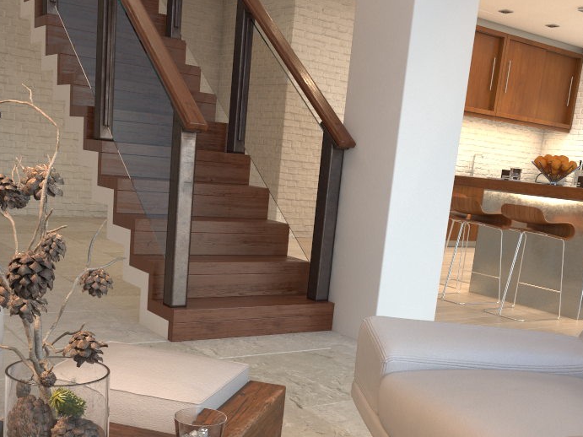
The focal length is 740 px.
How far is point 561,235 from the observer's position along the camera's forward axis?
5.13 meters

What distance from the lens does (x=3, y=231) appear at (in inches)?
274

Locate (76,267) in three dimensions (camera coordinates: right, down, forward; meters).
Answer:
(-1.57, 0.36, 5.38)

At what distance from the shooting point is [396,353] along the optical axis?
1.89m

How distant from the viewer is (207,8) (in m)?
5.26

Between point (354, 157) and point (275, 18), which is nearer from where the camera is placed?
point (354, 157)

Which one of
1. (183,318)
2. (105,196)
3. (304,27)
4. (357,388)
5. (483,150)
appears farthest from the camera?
(483,150)

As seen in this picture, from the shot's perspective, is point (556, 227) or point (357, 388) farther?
point (556, 227)

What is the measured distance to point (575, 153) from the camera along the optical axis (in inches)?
423

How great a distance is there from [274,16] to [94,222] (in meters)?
3.10

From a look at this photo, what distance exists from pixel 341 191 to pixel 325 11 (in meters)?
5.05

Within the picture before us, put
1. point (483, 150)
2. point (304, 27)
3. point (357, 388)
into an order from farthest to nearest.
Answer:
point (483, 150) > point (304, 27) > point (357, 388)

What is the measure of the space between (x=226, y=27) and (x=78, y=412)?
4.48 m

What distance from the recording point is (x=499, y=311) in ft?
16.6

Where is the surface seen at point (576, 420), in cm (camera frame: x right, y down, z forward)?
(62, 43, 154)

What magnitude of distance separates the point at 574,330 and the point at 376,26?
239 cm

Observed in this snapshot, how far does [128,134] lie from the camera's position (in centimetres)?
409

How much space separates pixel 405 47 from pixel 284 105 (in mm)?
953

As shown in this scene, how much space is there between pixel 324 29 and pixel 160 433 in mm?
7758

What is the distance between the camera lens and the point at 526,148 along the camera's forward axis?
1103 centimetres

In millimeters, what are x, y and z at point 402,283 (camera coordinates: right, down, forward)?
(589, 349, 3908)

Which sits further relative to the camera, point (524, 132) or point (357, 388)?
point (524, 132)

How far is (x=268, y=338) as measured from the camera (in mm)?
3795
